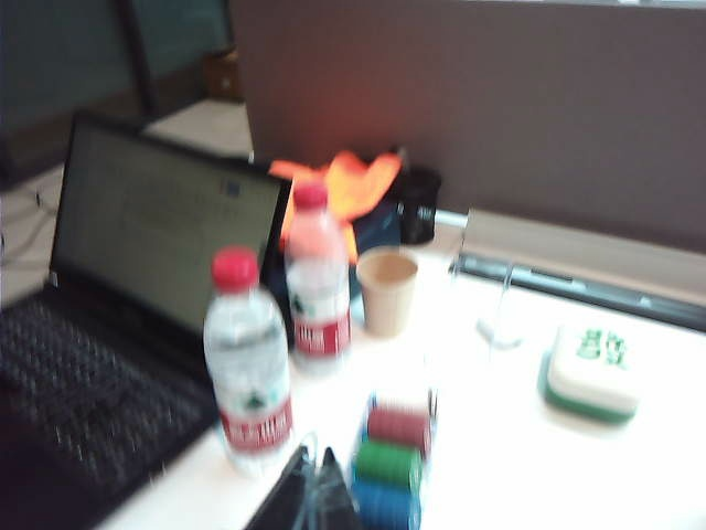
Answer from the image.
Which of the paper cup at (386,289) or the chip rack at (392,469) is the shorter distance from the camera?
the chip rack
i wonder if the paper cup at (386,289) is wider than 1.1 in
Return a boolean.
true
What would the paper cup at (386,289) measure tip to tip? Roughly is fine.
4 in end to end.
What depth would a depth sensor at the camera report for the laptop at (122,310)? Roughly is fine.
That's 24 in.
